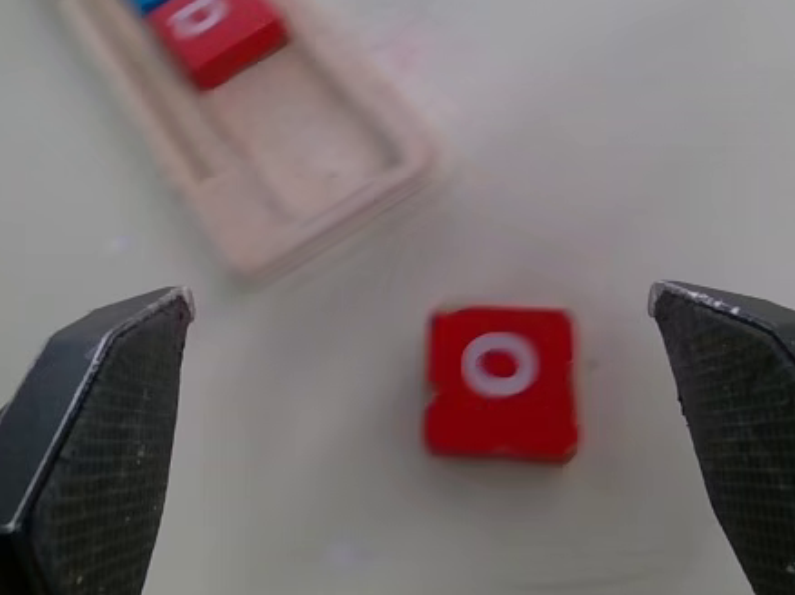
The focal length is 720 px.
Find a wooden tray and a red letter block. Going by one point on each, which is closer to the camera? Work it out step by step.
Wooden tray: at (298, 147), depth ≈ 19.1 cm
Red letter block: at (501, 360), depth ≈ 14.8 cm
Compare the depths: 14.8 < 19.1
Closer: red letter block
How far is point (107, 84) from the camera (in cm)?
21.7
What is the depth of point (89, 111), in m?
0.214
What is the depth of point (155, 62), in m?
0.214
